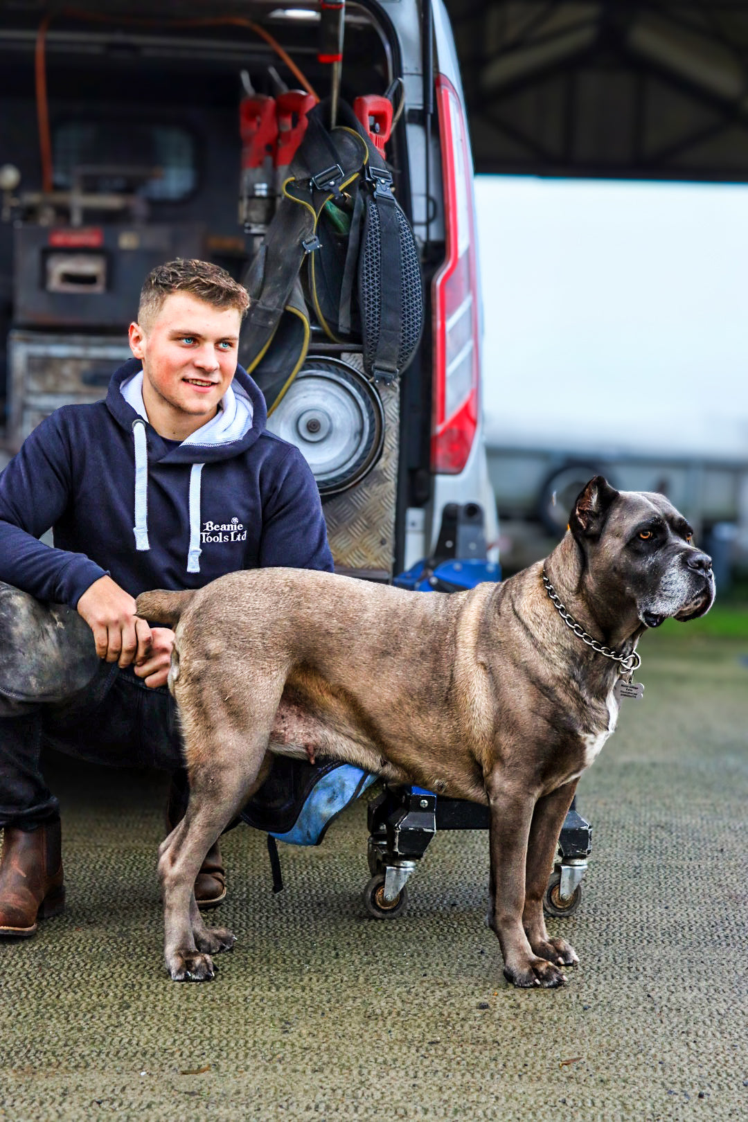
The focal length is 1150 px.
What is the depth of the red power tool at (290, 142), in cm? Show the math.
Edge pixels: (314, 95), (276, 195)
True size across the line of sight ≈ 35.5 cm
Apparent size = √((314 - 276)² + (195 - 95)²) = 107 px
Distance = focal length × true size / apparent size = 1150 × 35.5 / 107 = 381.5 cm
